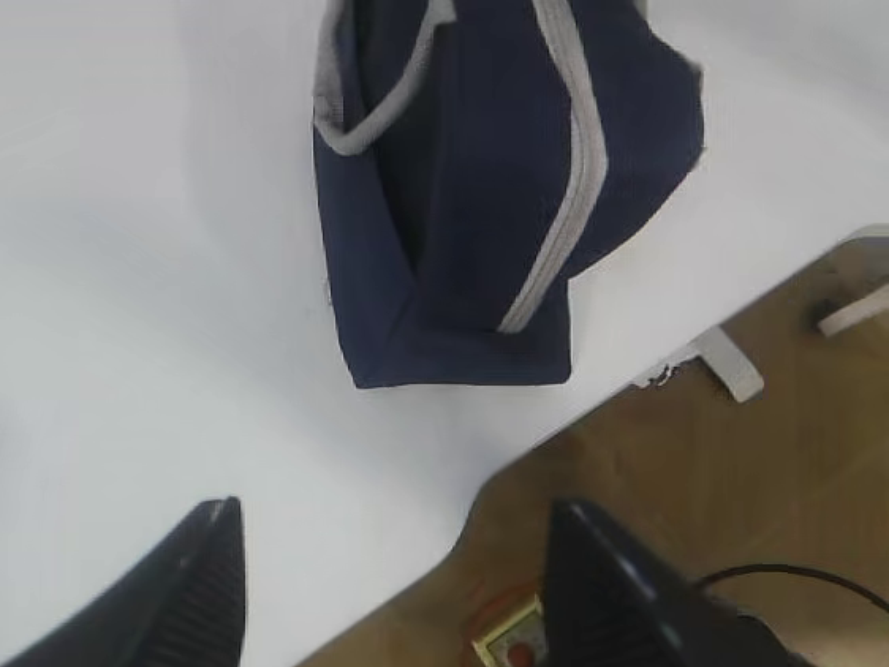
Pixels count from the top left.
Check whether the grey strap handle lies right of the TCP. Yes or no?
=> no
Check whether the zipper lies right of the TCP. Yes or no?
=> yes
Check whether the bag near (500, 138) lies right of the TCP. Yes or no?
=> yes
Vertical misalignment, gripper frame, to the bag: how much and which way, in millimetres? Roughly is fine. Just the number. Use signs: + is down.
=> -41
